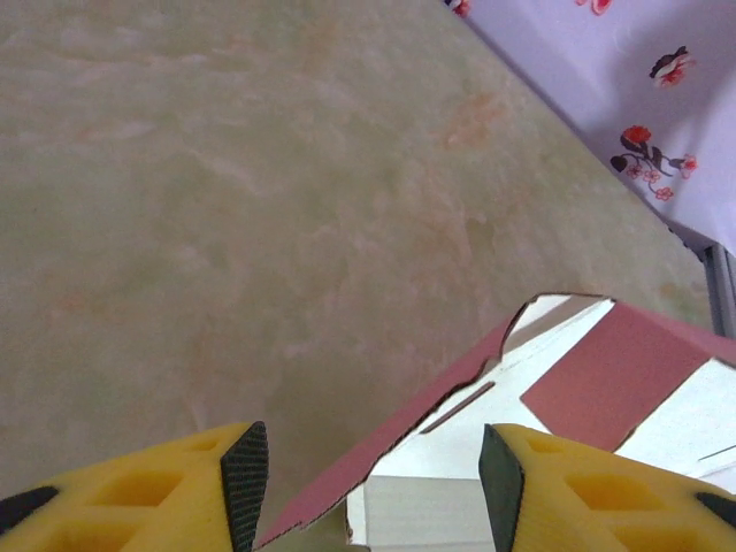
What depth does the camera see the paper box at x=606, y=374 at? (in centimeters)
11.3
In this wrist-cam shot, is the paper box at x=606, y=374 on the left or the right side of the fingers?
right
